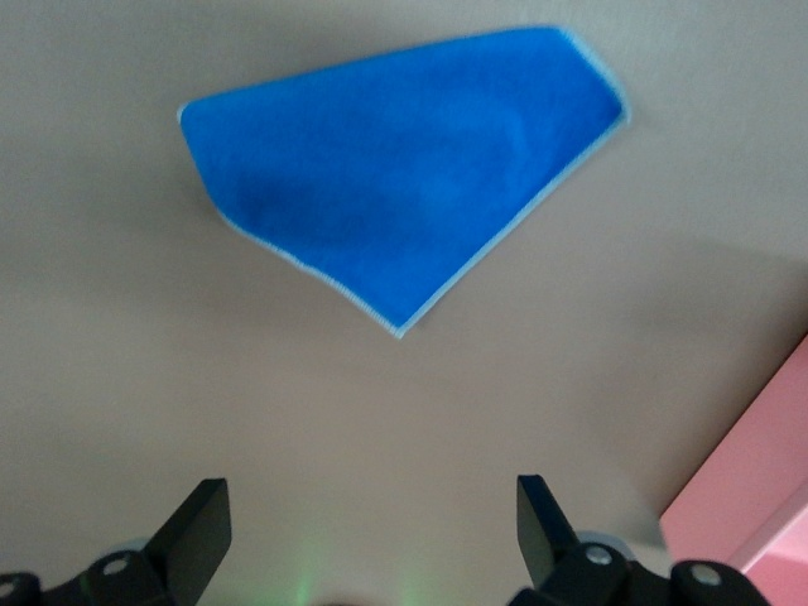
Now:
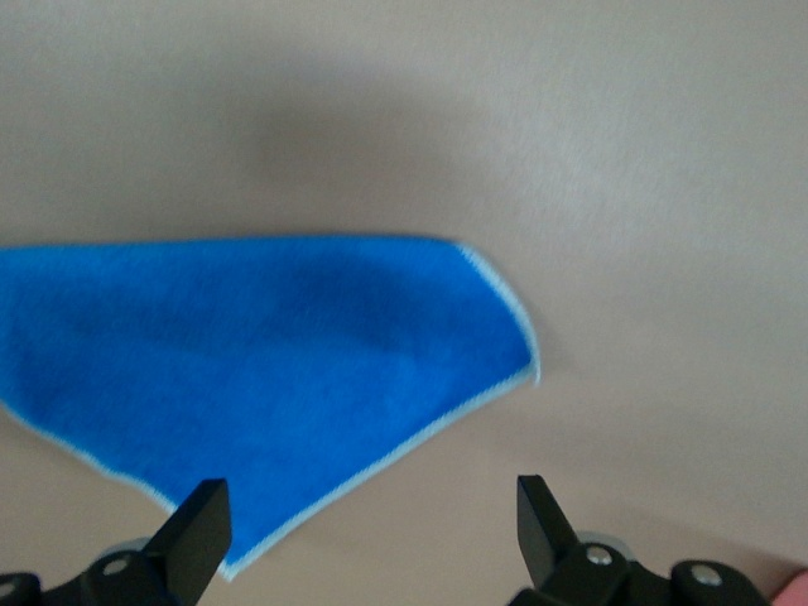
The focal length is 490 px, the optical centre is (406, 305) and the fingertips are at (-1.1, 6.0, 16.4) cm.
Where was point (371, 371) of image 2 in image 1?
[492, 150]
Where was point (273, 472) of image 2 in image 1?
[420, 253]
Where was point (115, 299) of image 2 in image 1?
[300, 118]
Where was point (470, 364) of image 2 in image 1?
[570, 130]
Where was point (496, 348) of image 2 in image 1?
[591, 111]
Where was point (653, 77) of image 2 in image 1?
out of view
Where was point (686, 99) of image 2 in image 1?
out of view
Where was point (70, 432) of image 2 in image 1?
[274, 236]
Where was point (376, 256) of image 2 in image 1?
[491, 49]
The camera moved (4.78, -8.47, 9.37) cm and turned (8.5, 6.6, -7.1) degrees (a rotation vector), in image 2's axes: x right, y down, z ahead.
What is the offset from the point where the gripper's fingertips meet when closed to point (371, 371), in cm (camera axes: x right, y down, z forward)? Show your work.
Same point in image 1: (492, 150)
Lens distortion: small
Without the rotation = (492, 150) rotated by (-8.5, -6.6, 7.1) degrees = (446, 236)
Disparity in y = 236 - 371 = -135 px
Pixels from centre = 236 - 305 = -69 px
Depth = (focal length × move down - pixels from centre × move ahead) / disparity = (490 × (-8.47) - (-69) × 9.37) / (-135) = (-4150.3 - (-646.53)) / (-135) = -3503.77 / (-135) = 26.0 cm
Right of the camera = (x - centre x) × depth / focal length = (371 - 406) × 26.0 / 490 = -1.9 cm
Down from the camera = (y - centre y) × depth / focal length = (371 - 305) × 26.0 / 490 = 3.5 cm
From the fingertips = (right, down, depth) - fingertips = (-1.9, 3.5, 26.0) - (-1.1, 6.0, 16.4) = (-0.8, -2.5, 9.6) cm
Between the fingers? no
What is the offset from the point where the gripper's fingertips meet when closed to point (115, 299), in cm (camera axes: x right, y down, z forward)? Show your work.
Same point in image 1: (300, 118)
Lens distortion: small
Without the rotation = (300, 118) rotated by (-8.5, -6.6, 7.1) degrees = (265, 178)
Disparity in x = 265 - 115 = 150 px
Pixels from centre = 265 - 406 = -141 px
Depth = (focal length × move right - pixels from centre × move ahead) / disparity = (490 × 4.78 - (-141) × 9.37) / 150 = (2342.2 - (-1321.17)) / 150 = 3663.37 / 150 = 24.4 cm
Right of the camera ≈ -14.7 cm
Down from the camera ≈ -0.3 cm
From the fingertips = (right, down, depth) - fingertips = (-14.7, -0.3, 24.4) - (-1.1, 6.0, 16.4) = (-13.6, -6.3, 8.0) cm
Between the fingers? no
